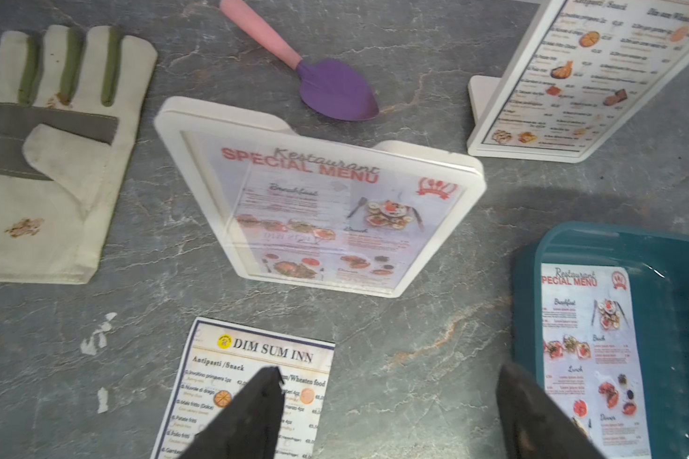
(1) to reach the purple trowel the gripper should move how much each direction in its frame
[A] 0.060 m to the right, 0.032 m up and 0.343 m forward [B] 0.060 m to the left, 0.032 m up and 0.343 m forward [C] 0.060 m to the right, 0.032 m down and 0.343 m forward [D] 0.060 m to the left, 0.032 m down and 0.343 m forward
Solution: B
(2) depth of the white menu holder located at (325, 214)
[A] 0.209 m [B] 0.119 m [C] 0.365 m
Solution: A
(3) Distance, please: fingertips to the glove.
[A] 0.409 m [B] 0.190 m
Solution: A
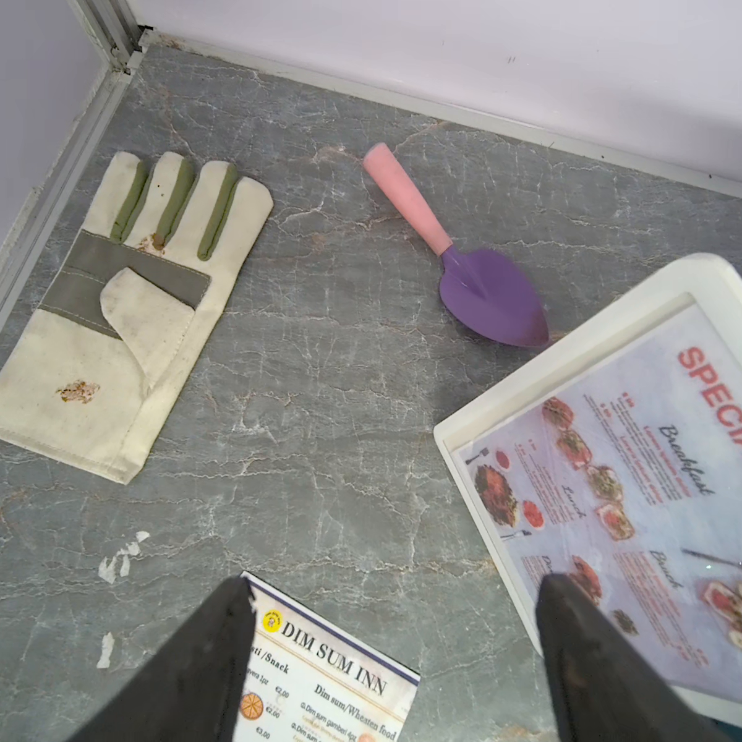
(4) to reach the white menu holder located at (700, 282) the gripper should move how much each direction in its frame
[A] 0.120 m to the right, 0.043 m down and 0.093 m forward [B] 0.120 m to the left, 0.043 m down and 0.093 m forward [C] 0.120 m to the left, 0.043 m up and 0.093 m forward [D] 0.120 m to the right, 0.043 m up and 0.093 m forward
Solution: D
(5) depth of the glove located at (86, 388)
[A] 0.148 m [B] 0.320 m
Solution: B
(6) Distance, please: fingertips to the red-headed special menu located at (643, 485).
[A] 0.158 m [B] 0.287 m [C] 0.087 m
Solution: A
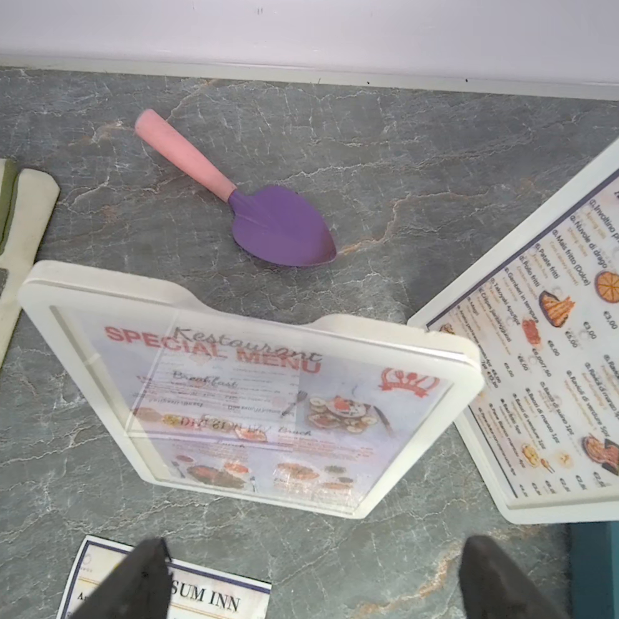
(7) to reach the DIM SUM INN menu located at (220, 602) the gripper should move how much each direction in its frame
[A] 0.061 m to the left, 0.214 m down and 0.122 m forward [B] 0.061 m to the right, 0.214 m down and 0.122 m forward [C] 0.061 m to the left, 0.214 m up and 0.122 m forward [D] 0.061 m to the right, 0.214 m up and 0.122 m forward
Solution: A
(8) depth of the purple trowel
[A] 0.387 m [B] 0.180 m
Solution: A
